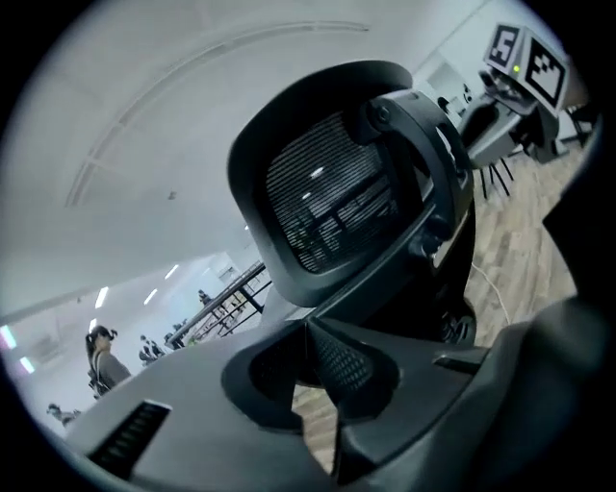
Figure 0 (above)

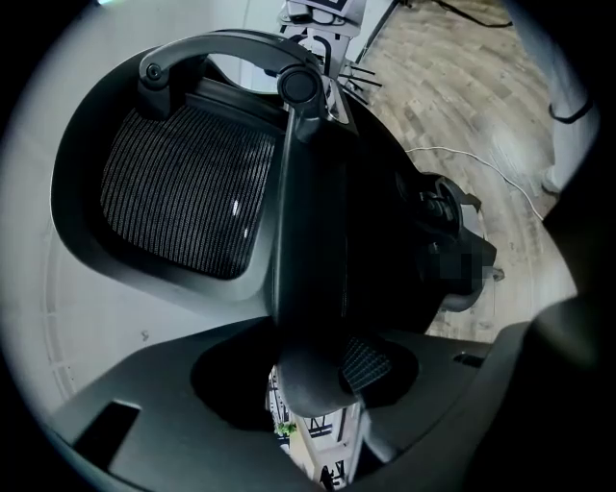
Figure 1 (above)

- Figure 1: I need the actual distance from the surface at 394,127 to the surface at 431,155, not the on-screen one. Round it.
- 2 feet
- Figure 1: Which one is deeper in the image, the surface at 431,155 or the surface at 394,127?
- the surface at 394,127
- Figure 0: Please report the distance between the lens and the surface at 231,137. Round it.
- 7 feet
